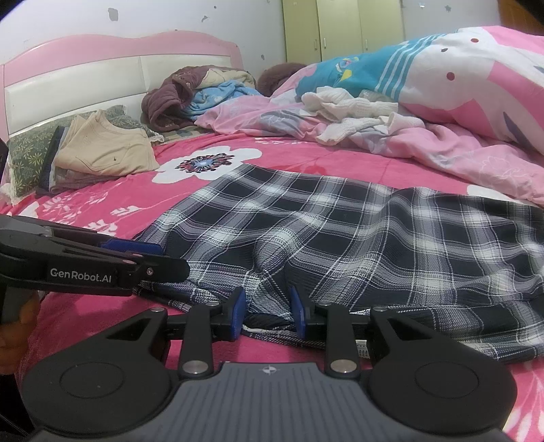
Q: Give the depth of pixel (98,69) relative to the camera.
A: About 69.4 cm.
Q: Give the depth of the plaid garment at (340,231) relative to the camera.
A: About 22.8 cm.
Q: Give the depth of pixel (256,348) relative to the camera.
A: About 13.5 cm.
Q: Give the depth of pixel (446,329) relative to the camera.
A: About 10.9 cm.
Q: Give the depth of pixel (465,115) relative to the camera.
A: About 41.5 cm.
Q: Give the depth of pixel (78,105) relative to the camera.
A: About 67.3 cm.
